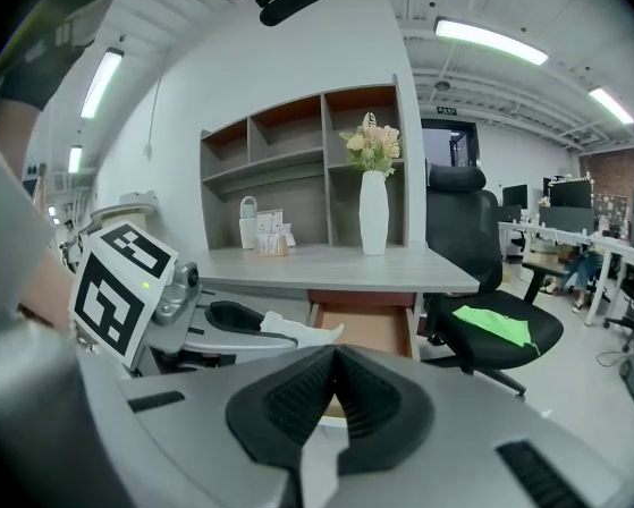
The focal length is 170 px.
* **pixel (387, 169) depth:** 383 mm
* **pixel (309, 152)-pixel (245, 203) closer to camera:** Pixel (309, 152)
* **pixel (191, 202) or pixel (386, 273) farther away:** Pixel (191, 202)
* **viewer distance to pixel (241, 214):** 693 mm
* **d(pixel (309, 152), pixel (191, 202)):** 849 mm
